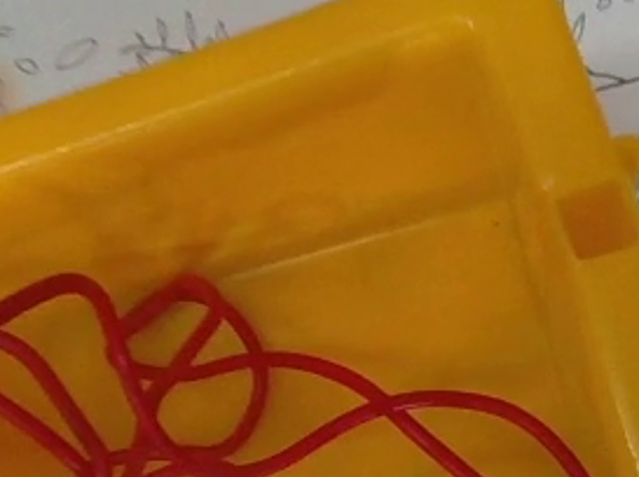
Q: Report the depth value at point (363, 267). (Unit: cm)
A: 17.5 centimetres
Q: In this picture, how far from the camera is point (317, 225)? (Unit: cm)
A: 16.0 centimetres
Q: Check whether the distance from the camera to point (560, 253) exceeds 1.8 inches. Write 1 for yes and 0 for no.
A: 1
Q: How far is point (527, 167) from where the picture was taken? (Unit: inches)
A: 3.9 inches
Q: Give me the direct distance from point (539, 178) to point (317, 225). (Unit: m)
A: 0.067 metres
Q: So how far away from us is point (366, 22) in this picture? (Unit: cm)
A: 10.5 centimetres
